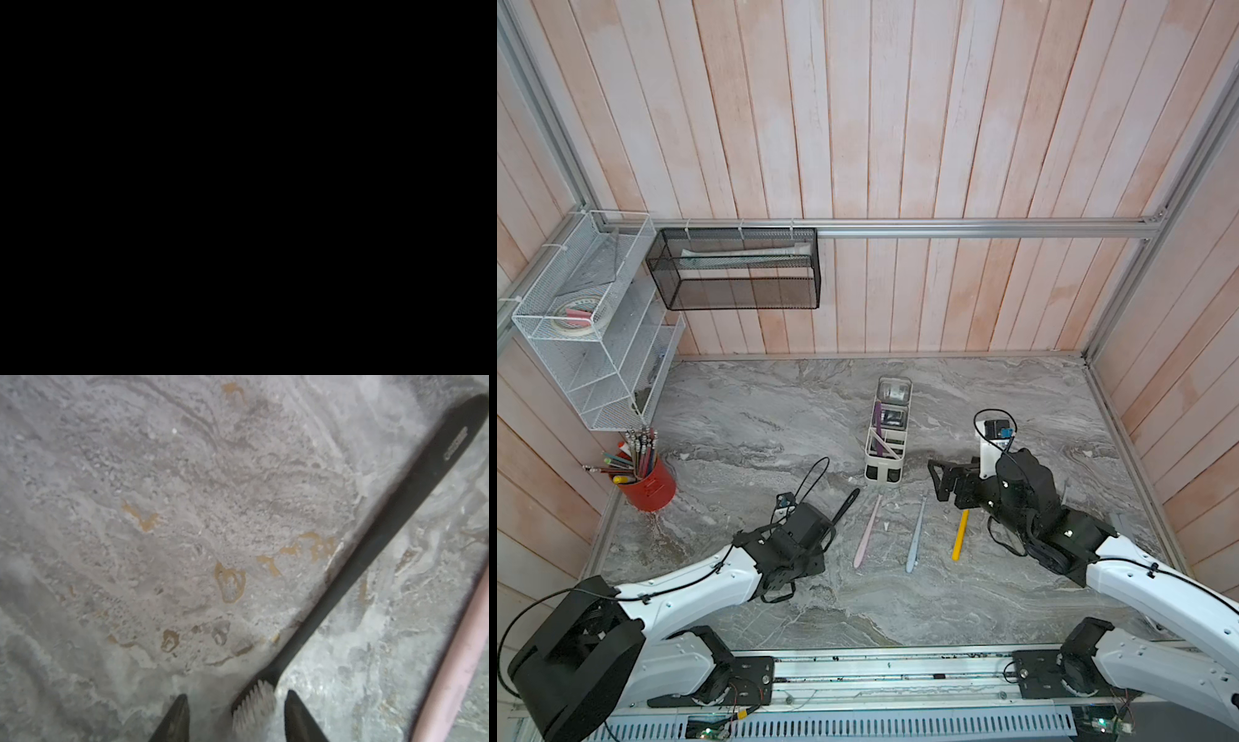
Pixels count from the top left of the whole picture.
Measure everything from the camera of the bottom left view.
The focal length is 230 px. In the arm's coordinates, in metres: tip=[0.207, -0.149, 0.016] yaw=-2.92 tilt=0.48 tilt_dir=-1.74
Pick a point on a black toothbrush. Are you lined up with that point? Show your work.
Black toothbrush: pixel (378, 538)
Where the gripper would land: (235, 692)
Error right in the picture ≈ 0.067 m
Error up in the picture ≈ 0.064 m
Picture right, in the arm's axes = (cos(yaw), sin(yaw)) = (cos(-2.92), sin(-2.92)) = (-0.976, -0.220)
Picture up, in the arm's axes = (-sin(yaw), cos(yaw)) = (0.220, -0.976)
Move = error right · picture right + error up · picture up = 0.067 · (-0.976, -0.220) + 0.064 · (0.220, -0.976) = (-0.051, -0.077) m
Target = tip + move = (0.207, -0.149) + (-0.051, -0.077) = (0.156, -0.226) m
Distance to move = √((-0.051)² + (-0.077)²) = 0.092 m
Lined up (within 0.02 m)? 0.092 ≥ 0.02, so no
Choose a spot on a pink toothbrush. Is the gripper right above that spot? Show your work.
Pink toothbrush: pixel (484, 592)
Where the gripper would land: (235, 692)
Error right in the picture ≈ 0.127 m
Error up in the picture ≈ 0.039 m
Picture right, in the arm's axes = (cos(yaw), sin(yaw)) = (cos(-2.92), sin(-2.92)) = (-0.976, -0.220)
Picture up, in the arm's axes = (-sin(yaw), cos(yaw)) = (0.220, -0.976)
Move = error right · picture right + error up · picture up = 0.127 · (-0.976, -0.220) + 0.039 · (0.220, -0.976) = (-0.115, -0.066) m
Target = tip + move = (0.207, -0.149) + (-0.115, -0.066) = (0.092, -0.215) m
Distance to move = √((-0.115)² + (-0.066)²) = 0.133 m
Lined up (within 0.02 m)? 0.133 ≥ 0.02, so no
